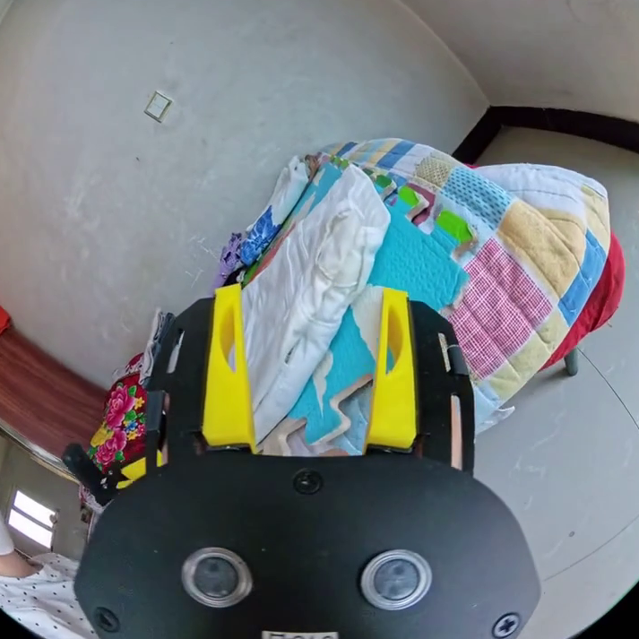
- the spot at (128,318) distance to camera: 1578 mm
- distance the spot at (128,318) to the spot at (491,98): 2960 mm
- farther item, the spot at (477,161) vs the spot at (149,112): the spot at (477,161)
